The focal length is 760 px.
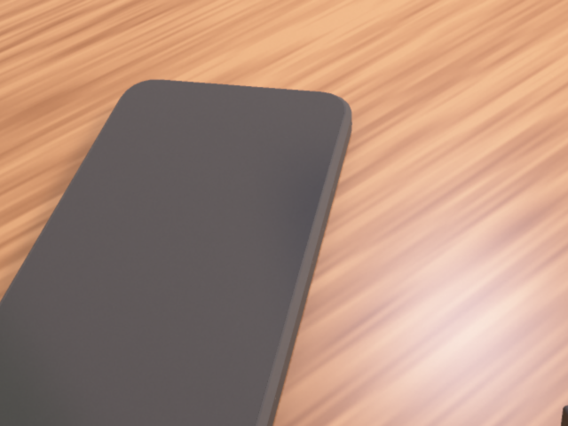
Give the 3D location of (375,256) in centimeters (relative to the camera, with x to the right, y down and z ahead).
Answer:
(2.3, 1.1, 19.0)

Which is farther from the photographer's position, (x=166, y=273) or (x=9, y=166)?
(x=9, y=166)

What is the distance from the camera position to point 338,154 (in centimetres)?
20.6

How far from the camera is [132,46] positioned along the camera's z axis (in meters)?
0.26

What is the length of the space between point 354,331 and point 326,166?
4.8 cm

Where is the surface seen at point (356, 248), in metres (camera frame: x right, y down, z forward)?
(0.018, 0.009, 0.192)

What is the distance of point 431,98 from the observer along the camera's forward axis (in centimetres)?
22.9

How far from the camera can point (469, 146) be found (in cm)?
21.3

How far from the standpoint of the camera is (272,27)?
10.35 inches

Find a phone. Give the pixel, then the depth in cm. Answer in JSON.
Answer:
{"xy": [167, 266], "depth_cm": 18.4}

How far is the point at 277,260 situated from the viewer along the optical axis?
182 mm

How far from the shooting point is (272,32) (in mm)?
261

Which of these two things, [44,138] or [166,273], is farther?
[44,138]

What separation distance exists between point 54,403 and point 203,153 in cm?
7.9

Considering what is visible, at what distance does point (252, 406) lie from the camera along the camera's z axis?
0.16 meters

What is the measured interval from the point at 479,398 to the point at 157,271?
8.0cm

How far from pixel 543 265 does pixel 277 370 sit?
7.1 centimetres
